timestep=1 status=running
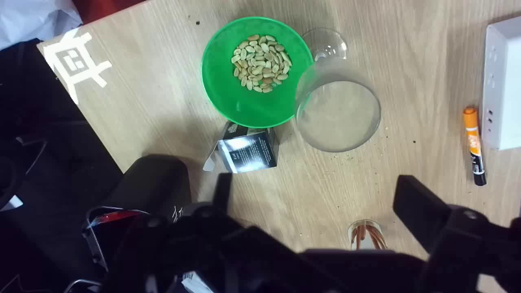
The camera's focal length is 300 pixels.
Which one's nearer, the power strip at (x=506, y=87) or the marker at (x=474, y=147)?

the power strip

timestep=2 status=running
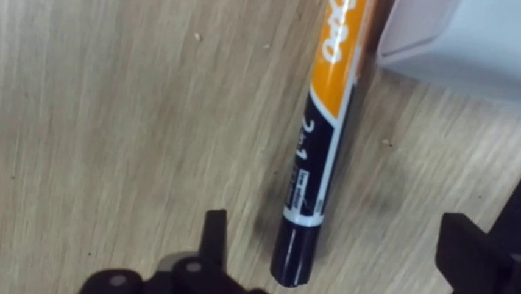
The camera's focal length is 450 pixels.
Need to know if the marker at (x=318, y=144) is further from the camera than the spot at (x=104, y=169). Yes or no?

no

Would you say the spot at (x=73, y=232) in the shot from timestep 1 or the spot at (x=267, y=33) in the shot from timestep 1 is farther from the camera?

the spot at (x=73, y=232) in the shot from timestep 1

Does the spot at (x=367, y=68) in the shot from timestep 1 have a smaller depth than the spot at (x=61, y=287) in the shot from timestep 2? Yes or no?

no

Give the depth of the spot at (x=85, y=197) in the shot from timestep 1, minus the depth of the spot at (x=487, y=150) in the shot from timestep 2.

62.6 in

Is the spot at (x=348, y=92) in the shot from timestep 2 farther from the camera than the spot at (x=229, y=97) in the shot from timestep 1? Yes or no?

no

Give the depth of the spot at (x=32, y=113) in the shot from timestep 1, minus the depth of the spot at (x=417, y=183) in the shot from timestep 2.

51.0 in

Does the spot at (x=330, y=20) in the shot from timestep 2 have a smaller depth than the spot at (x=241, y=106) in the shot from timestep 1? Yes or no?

yes

